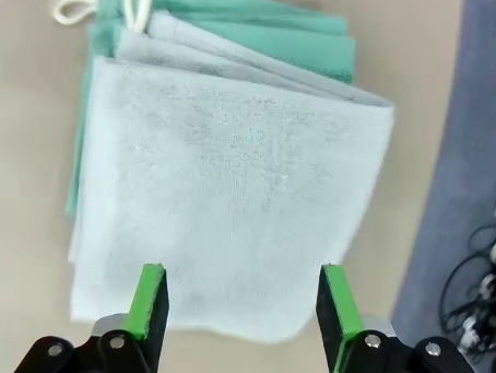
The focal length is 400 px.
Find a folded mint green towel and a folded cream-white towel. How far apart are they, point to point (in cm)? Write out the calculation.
Folded mint green towel: at (256, 24), depth ≈ 22.9 cm
Folded cream-white towel: at (224, 188), depth ≈ 24.3 cm
Offset in the image plane ≈ 10.1 cm
Depth offset = 24.3 - 22.9 = 1.4 cm
Total distance = √(offset in the image plane² + depth offset²) = √(10.1² + 1.4²) = 10.2 cm
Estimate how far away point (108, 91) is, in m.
0.224
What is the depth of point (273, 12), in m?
0.245
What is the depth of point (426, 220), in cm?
128.4
